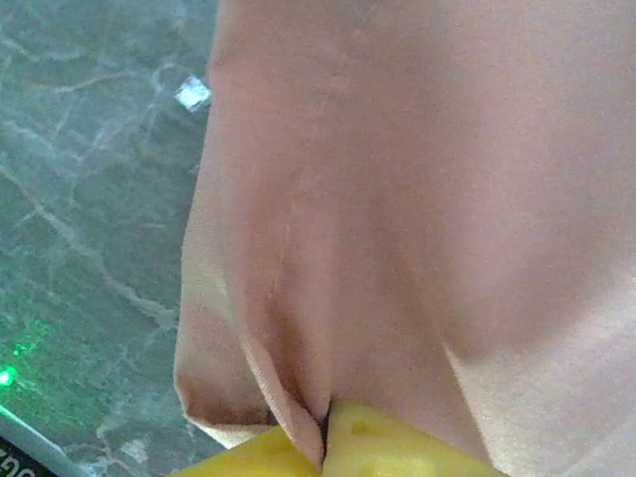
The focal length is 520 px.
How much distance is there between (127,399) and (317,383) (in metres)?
0.044

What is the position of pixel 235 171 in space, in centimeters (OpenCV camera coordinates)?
(-1.3, -1.0, 8.1)

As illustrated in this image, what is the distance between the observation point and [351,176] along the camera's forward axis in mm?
82

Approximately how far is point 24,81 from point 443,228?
71 millimetres

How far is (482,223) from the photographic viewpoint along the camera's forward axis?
0.266ft

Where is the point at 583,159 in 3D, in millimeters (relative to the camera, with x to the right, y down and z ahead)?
(39, -12, 76)

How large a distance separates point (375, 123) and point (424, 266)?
0.081 feet

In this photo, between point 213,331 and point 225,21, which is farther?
point 213,331

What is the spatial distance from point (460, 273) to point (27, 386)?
94mm

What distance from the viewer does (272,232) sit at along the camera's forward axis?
0.085 metres

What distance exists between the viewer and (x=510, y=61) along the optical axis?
0.234 ft

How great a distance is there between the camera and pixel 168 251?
92 mm

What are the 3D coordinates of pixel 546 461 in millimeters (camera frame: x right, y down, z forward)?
(43, 42, 97)

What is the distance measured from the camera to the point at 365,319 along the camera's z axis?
0.091 meters

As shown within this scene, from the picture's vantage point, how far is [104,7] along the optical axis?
76mm

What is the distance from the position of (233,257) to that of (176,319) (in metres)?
0.021

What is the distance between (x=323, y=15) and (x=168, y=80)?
0.025 m

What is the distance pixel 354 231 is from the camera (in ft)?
0.281

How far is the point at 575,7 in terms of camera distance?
68 millimetres
